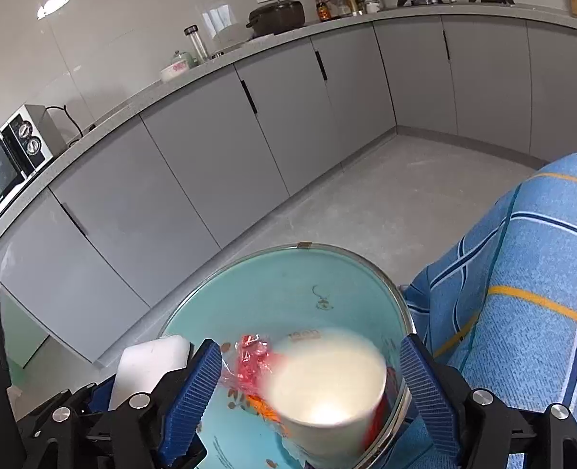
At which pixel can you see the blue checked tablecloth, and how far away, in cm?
[551,334], 10.8 cm

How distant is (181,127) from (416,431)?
1064 millimetres

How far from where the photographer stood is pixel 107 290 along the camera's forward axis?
0.97m

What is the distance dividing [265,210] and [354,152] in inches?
23.40

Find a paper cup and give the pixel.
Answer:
(328, 403)

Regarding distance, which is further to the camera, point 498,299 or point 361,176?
point 361,176

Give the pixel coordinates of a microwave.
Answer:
(0, 165)

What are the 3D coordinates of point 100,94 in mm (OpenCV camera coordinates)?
(-942, -723, 1138)

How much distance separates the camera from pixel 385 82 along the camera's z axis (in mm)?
1447

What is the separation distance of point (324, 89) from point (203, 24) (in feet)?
2.67

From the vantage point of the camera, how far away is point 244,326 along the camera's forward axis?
307mm

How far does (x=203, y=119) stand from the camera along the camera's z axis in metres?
0.99

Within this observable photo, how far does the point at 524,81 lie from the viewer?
0.83 meters

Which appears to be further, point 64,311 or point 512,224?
point 64,311

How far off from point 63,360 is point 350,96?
2.05 metres

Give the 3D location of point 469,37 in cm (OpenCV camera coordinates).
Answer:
(76.4, -90.2, 90.6)

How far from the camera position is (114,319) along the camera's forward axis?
1.02m

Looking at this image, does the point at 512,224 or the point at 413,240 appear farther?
the point at 413,240

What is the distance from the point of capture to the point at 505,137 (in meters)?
1.09

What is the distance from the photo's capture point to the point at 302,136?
1.28 m
